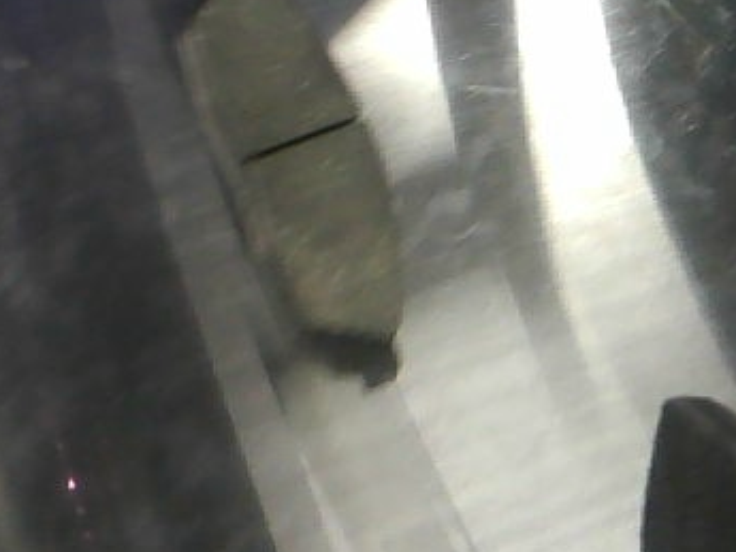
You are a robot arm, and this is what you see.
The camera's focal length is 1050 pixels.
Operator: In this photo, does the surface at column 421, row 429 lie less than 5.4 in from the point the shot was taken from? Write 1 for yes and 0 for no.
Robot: 0
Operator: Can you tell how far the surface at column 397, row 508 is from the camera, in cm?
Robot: 27.1 cm
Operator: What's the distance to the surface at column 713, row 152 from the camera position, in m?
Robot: 0.317 m
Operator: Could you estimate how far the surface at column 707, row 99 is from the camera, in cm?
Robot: 32.1 cm
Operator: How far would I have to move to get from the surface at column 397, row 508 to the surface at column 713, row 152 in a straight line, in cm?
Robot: 14.1 cm
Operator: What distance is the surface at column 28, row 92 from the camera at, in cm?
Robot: 27.2 cm
